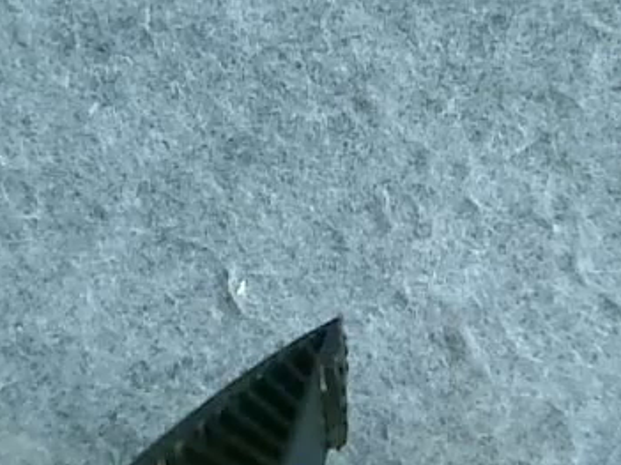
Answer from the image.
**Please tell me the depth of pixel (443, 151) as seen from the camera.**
around 157 millimeters

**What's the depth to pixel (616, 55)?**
around 152 millimeters

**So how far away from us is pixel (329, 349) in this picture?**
around 127 millimeters

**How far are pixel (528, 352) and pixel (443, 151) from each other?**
around 44 millimeters

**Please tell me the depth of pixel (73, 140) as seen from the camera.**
around 163 millimeters

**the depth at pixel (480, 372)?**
around 158 millimeters

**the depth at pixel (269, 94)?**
around 159 millimeters

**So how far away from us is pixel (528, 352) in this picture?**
around 157 millimeters

